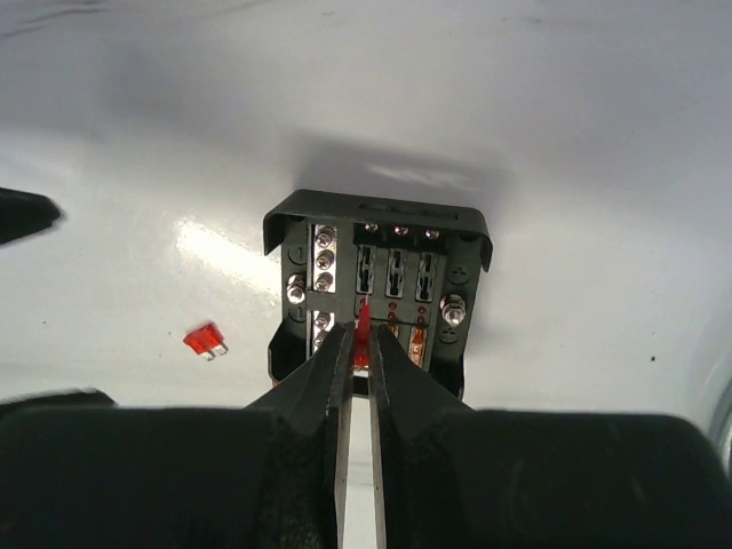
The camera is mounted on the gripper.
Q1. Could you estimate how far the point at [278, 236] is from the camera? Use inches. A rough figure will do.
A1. Estimated at 7in.

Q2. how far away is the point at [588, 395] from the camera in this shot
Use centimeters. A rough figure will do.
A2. Depth: 22cm.

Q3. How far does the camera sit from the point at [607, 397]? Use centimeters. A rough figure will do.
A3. 22cm.

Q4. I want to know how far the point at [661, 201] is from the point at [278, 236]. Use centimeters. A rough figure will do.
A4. roughly 15cm

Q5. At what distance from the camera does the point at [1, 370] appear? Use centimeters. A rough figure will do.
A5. Maybe 29cm.

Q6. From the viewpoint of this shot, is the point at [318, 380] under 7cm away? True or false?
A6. False

